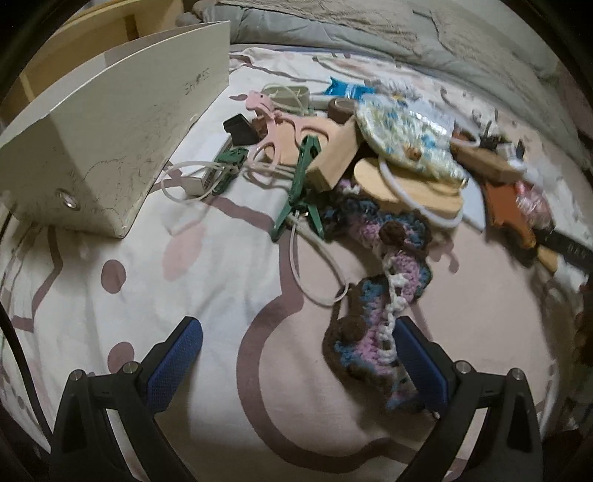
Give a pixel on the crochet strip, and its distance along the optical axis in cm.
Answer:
(382, 289), 11.8 cm

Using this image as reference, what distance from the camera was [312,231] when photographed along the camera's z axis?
0.142 metres

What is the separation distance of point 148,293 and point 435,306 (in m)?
0.177

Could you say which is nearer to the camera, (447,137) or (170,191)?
(170,191)

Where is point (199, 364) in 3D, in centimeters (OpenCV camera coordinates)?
(-4.9, 5.7, 10.2)

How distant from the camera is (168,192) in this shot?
16.1cm

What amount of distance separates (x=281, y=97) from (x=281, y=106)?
0.060 feet

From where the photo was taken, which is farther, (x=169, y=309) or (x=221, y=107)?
(x=221, y=107)

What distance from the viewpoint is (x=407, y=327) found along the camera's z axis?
93 millimetres

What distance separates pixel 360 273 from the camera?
0.429 ft

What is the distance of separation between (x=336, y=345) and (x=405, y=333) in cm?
3.5

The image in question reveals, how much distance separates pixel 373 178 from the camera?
0.455 feet

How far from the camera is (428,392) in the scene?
6.4 centimetres

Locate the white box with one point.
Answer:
(111, 141)

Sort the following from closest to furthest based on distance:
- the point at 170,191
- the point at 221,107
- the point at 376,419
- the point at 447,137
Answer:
1. the point at 376,419
2. the point at 170,191
3. the point at 447,137
4. the point at 221,107

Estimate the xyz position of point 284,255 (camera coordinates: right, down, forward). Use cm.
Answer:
(-0.6, 0.1, 13.4)

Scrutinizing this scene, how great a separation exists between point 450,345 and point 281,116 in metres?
0.223

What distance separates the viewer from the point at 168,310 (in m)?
0.114

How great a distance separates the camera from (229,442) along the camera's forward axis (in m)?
0.081
